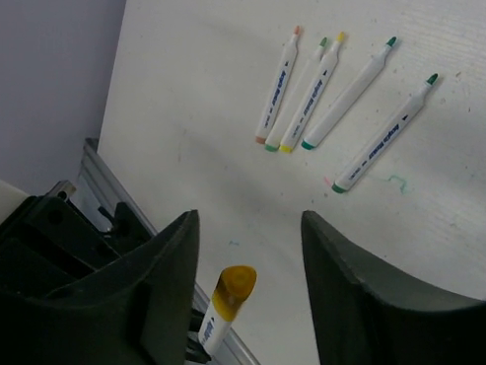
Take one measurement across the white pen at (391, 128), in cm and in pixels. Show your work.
Physical size ≈ 10.8 cm
Opposite edges: (335, 191), (436, 79)
Apparent size = sqrt((436 - 335)^2 + (191 - 79)^2) = 151 px
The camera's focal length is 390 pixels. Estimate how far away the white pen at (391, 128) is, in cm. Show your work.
Distance from the camera = focal length * physical size / apparent size = 390 * 10.8 / 151 = 27.9 cm
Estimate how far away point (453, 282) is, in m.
0.25
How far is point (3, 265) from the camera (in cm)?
19.2
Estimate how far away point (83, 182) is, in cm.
74.3
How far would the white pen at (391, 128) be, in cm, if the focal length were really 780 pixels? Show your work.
Distance from the camera = focal length * physical size / apparent size = 780 * 10.8 / 151 = 55.8 cm
